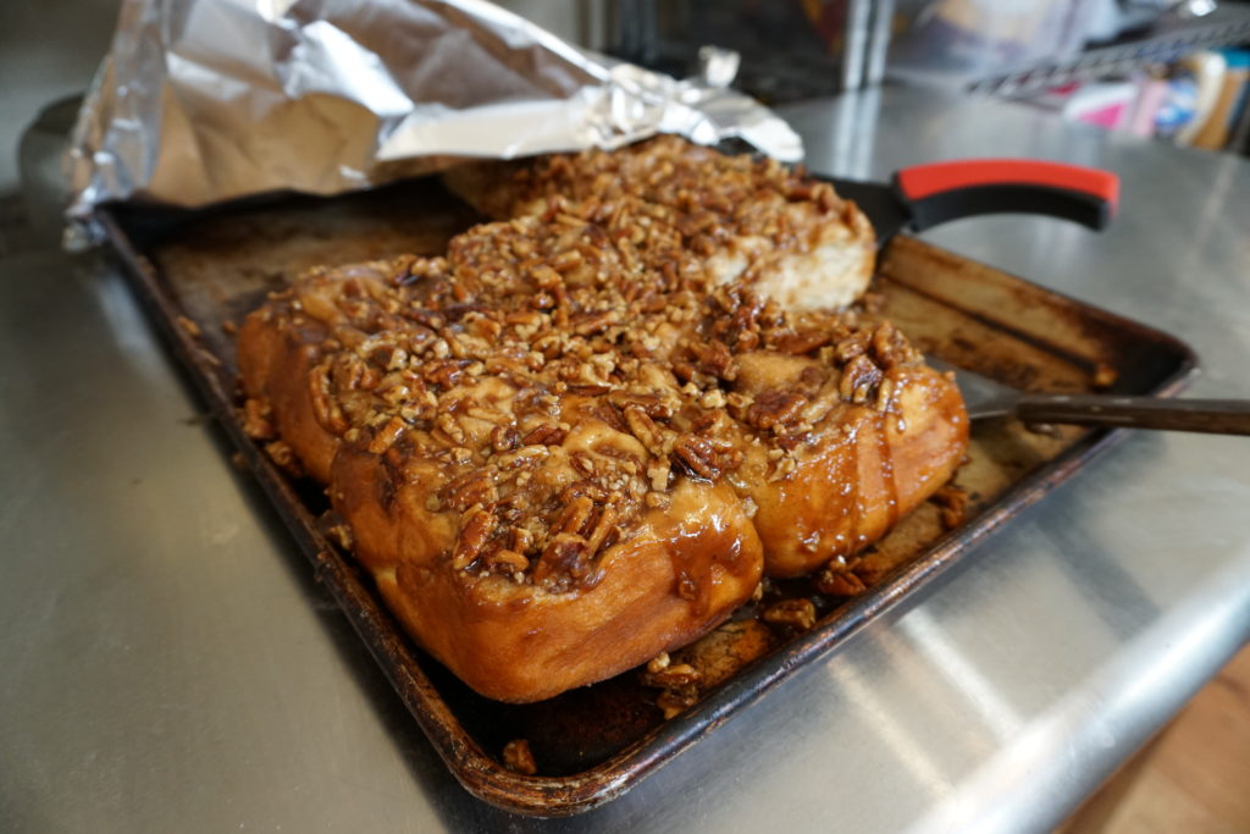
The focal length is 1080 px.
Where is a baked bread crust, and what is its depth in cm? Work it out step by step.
Location: (588, 435)
Edge pixels: (249, 415), (958, 460)
Span in pixels = sqrt((958 - 249)^2 + (460 - 415)^2) = 710 px
Physical span: about 23.2 cm
Distance = focal length * physical span / span in pixels = 1080 * 23.2 / 710 = 35.3 cm
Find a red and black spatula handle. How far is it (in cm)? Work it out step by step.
Location: (1006, 192)
Edge pixels: (894, 189), (1118, 192)
Span in pixels = sqrt((1118 - 894)^2 + (192 - 189)^2) = 224 px
Physical span: about 10.3 cm
Distance = focal length * physical span / span in pixels = 1080 * 10.3 / 224 = 49.7 cm
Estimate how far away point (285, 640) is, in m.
0.34
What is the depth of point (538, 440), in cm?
33.0
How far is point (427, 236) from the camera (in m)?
0.56
